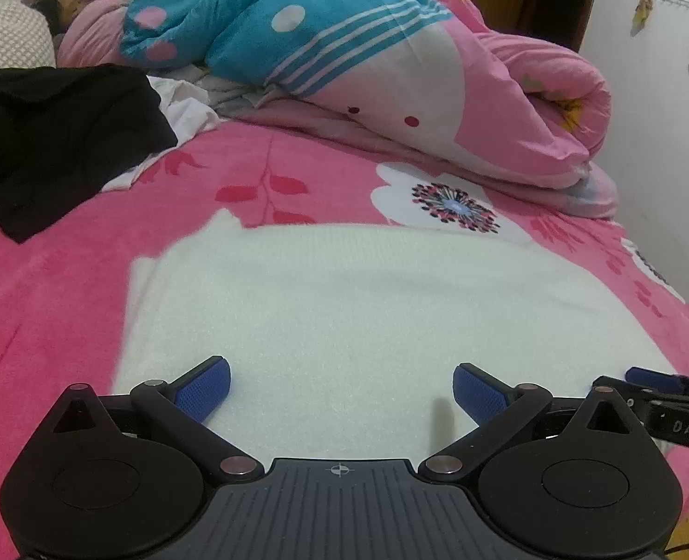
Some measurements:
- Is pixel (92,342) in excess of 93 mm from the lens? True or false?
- true
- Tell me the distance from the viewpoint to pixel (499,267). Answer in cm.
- Close to 28.7 cm.
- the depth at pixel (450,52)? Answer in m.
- Around 0.377 m.
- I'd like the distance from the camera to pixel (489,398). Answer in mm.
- Around 104 mm.
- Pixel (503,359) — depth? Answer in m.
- 0.189 m or so.
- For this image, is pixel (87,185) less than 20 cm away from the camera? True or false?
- false
